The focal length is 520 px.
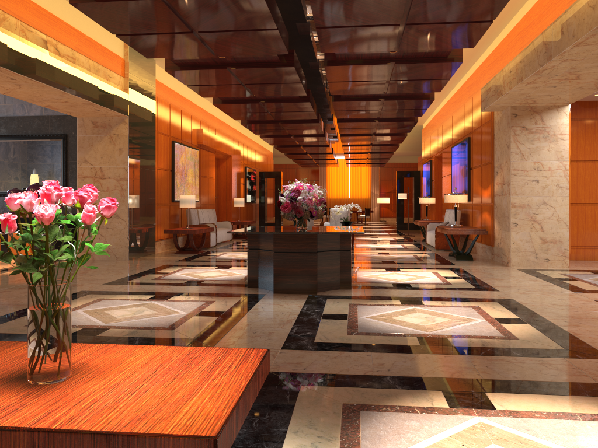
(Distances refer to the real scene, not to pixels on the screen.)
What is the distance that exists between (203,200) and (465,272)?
8.72 meters

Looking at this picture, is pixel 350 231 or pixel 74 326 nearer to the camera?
pixel 74 326

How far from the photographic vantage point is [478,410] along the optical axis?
2.65m

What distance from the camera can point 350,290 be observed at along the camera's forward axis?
640 cm

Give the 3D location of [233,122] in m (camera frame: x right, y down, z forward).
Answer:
(-2.37, -2.93, 18.69)

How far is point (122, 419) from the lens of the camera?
1254 millimetres

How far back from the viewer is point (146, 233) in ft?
35.0

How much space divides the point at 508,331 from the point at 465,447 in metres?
2.32

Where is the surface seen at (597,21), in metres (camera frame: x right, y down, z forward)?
(2.80, -1.71, 4.87)

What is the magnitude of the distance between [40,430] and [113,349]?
0.66 metres

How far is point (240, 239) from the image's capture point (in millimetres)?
15821

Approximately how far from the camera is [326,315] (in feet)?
16.1

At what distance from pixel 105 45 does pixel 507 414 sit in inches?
347

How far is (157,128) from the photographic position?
1140 cm

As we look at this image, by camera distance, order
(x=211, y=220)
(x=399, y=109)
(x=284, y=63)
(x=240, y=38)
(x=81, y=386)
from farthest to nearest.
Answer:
(x=211, y=220) → (x=399, y=109) → (x=284, y=63) → (x=240, y=38) → (x=81, y=386)

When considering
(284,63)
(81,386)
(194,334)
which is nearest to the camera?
(81,386)

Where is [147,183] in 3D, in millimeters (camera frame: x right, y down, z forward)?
(-3138, -412, 10714)

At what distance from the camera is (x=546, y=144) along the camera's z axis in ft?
28.6

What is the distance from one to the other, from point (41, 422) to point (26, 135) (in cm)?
1139

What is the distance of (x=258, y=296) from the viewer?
595cm

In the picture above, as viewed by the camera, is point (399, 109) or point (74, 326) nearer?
point (74, 326)

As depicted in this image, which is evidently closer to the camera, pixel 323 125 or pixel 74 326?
pixel 74 326

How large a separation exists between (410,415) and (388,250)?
9.50 m
